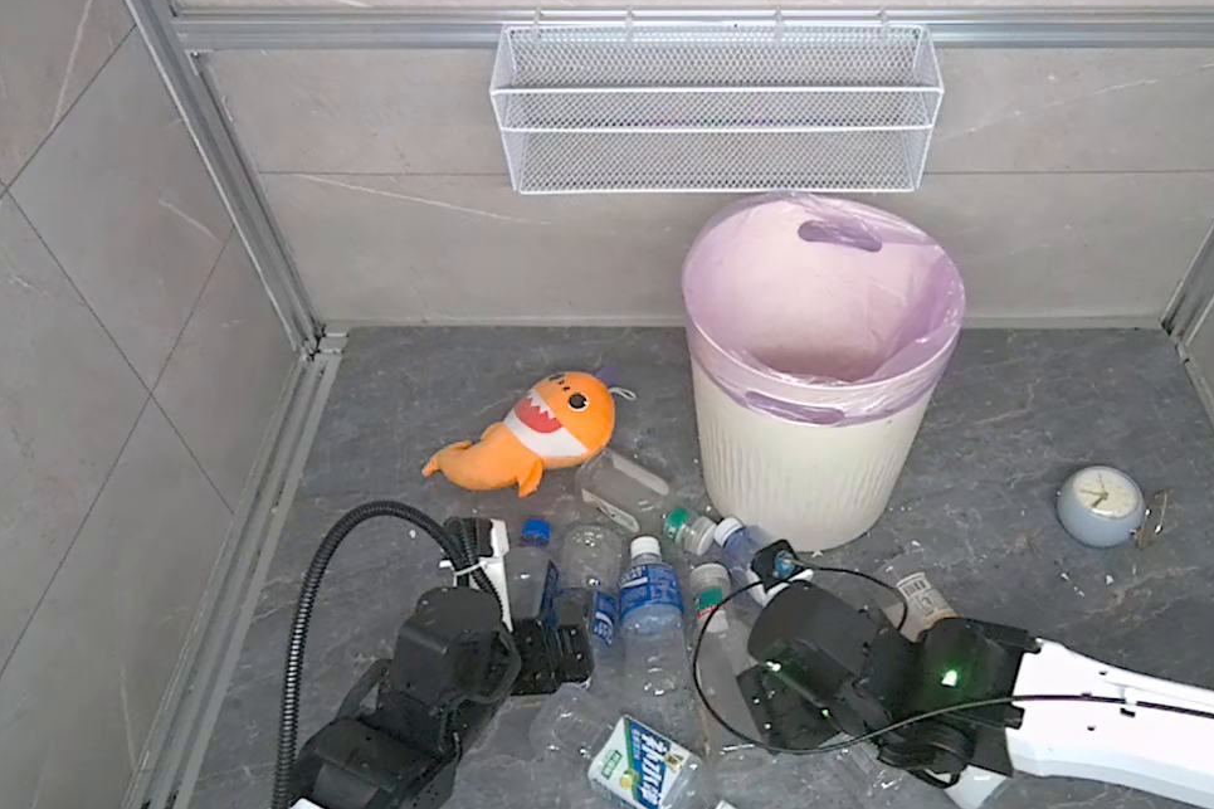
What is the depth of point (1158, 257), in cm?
118.4
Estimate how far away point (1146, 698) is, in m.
0.490
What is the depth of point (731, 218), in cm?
91.2
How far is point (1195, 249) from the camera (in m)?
1.176
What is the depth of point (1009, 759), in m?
0.521
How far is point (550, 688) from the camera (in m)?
0.716
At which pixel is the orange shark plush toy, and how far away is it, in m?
(562, 418), 1.021 m
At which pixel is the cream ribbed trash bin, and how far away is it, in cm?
(810, 482), 88.8 cm
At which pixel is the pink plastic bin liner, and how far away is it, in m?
(817, 307), 1.014 m
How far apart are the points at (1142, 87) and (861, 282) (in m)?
0.378
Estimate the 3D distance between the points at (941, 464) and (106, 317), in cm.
88.6
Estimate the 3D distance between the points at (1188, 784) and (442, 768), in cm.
43.2
